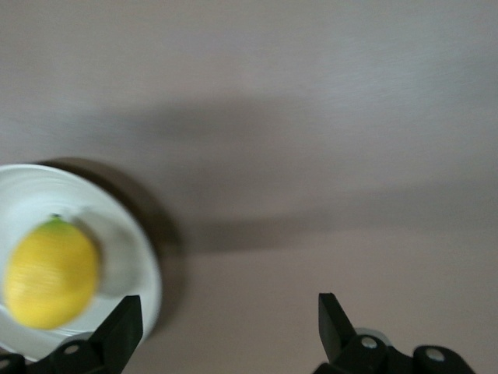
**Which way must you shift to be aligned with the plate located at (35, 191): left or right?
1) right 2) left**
2) left

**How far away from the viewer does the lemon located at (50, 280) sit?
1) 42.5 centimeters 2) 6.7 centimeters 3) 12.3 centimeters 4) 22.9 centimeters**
4) 22.9 centimeters

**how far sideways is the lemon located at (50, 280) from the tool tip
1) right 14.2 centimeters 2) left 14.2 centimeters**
2) left 14.2 centimeters

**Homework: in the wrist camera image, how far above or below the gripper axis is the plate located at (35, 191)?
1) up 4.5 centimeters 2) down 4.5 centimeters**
1) up 4.5 centimeters

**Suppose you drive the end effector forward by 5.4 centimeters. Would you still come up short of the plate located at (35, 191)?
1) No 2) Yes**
2) Yes

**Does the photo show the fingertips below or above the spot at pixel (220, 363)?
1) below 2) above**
2) above

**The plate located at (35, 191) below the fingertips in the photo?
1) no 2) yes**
1) no

